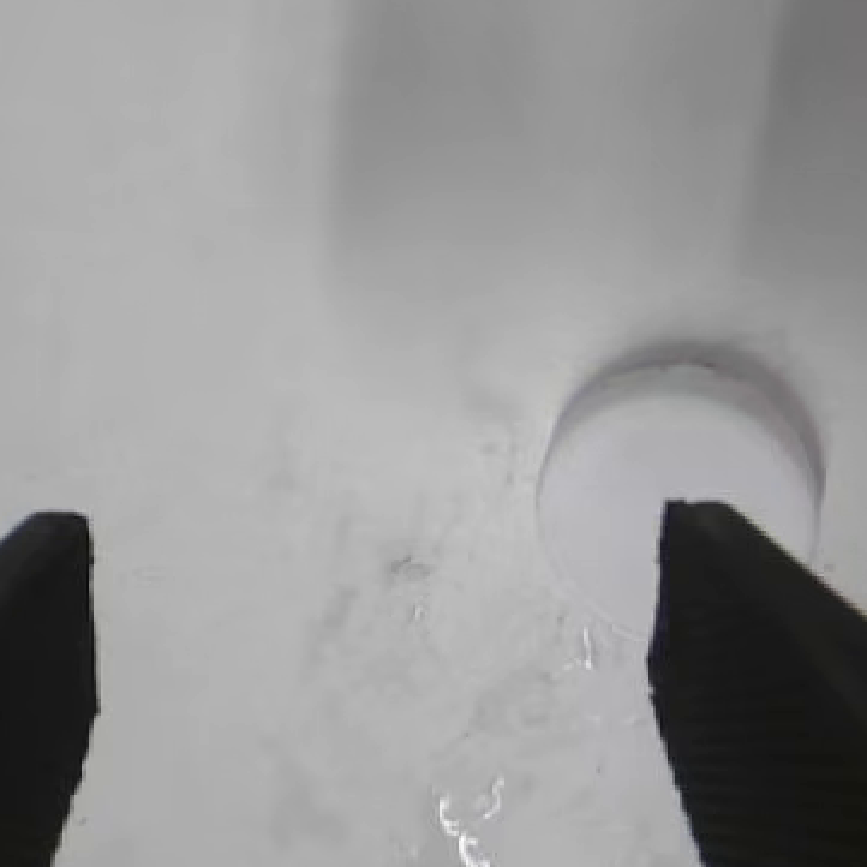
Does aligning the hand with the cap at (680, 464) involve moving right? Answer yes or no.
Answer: Yes.
